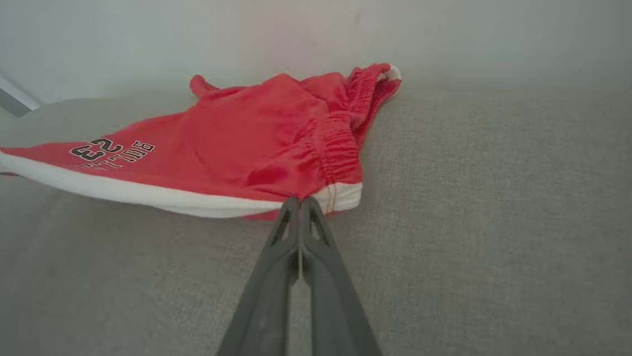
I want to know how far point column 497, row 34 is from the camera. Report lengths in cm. Approx. 27.0 cm
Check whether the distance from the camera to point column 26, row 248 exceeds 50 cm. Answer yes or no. No
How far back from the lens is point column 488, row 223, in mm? Approx. 160 mm
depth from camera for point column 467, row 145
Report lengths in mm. Approx. 197 mm
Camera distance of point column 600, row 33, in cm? Approx. 23.8 cm
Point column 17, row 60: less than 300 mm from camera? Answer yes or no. No
